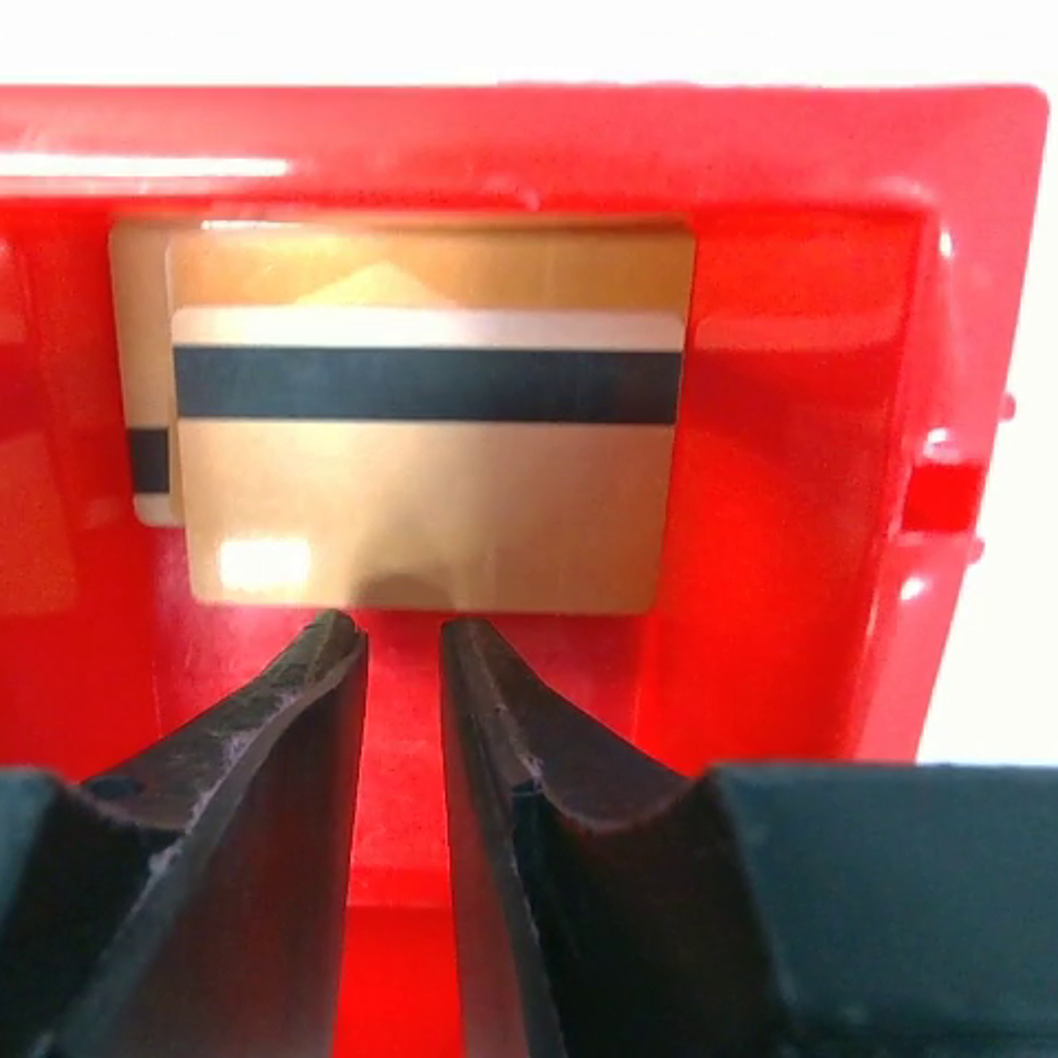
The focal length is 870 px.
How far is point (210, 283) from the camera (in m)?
0.144
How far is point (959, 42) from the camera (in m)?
0.138
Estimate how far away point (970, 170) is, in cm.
7.2
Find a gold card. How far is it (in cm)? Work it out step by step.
Position in the image: (433, 452)
Edge pixels: (126, 405), (675, 420)
Apparent span = sqrt((675 - 126)^2 + (420 - 405)^2) = 549 px
Actual span: about 9.5 cm
Distance = focal length * actual span / apparent span = 870 * 9.5 / 549 = 15.1 cm
